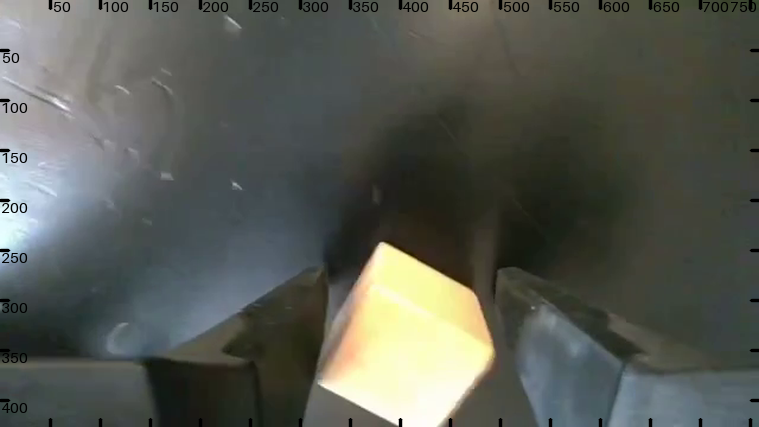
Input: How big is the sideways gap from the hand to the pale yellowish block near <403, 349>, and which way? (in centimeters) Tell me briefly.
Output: My estimate is 0.5 centimeters to the left.
